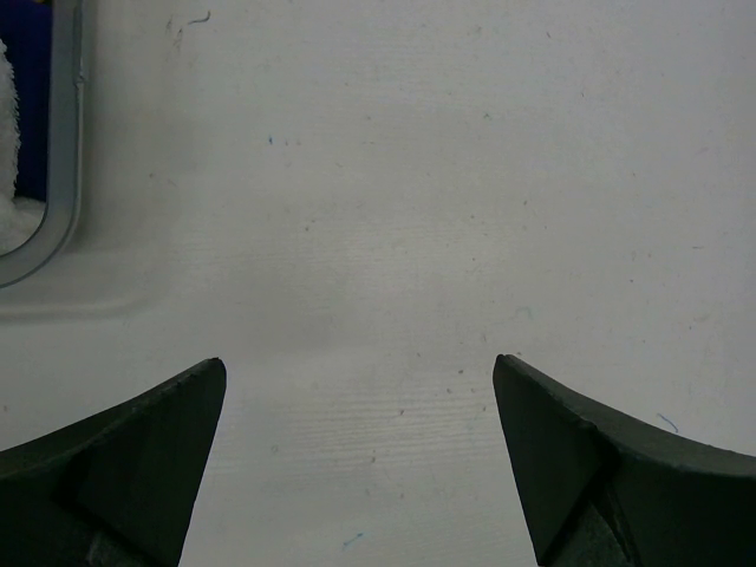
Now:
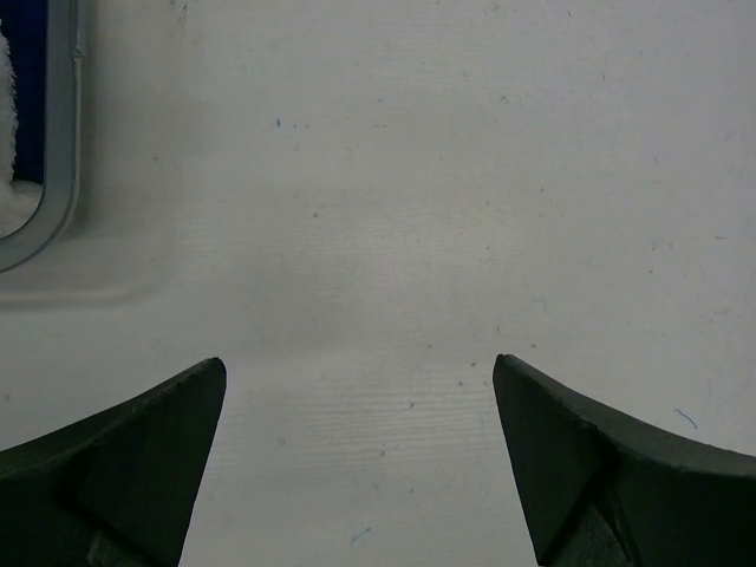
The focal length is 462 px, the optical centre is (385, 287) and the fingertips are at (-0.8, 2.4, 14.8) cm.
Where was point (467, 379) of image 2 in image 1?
[454, 386]
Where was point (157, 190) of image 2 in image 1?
[153, 206]
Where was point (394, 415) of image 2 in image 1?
[384, 422]
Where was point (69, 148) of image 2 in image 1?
[71, 167]
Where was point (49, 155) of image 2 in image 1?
[51, 174]
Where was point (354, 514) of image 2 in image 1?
[347, 519]
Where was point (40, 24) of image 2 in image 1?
[44, 49]
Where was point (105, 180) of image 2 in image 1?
[103, 196]
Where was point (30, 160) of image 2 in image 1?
[31, 178]
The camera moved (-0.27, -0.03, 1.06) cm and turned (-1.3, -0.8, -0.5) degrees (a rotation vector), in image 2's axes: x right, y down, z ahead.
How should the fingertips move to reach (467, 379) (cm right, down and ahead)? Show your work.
Same point in image 1: (454, 386)
Lens distortion: small
Corrected for the turn = (454, 386) rotated by (1.3, 0.8, 0.5) degrees = (459, 376)
Disparity in x = 459 - 467 = -8 px, too small to triangulate
Depth by eye ≈ 31.2 cm
Right of the camera = (x - centre x) * depth / focal length = (467 - 385) * 31.2 / 462 = 5.5 cm
Down from the camera = (y - centre y) * depth / focal length = (379 - 287) * 31.2 / 462 = 6.2 cm
Offset = (right, down, depth) - fingertips = (5.5, 6.2, 31.2) - (-0.8, 2.4, 14.8) = (6.3, 3.8, 16.4) cm
Would closing now pinch that exact spot? no
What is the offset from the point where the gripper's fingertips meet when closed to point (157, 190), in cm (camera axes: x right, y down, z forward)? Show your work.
Same point in image 1: (153, 206)
Lens distortion: small
Corrected for the turn = (153, 206) rotated by (1.3, 0.8, 0.5) degrees = (161, 194)
Disparity in x = 161 - 157 = 4 px, too small to triangulate
Depth by eye ≈ 27.6 cm
Right of the camera ≈ -13.8 cm
Down from the camera ≈ -5.8 cm
Offset = (right, down, depth) - fingertips = (-13.8, -5.8, 27.6) - (-0.8, 2.4, 14.8) = (-13.0, -8.2, 12.8) cm
Would closing now pinch that exact spot? no
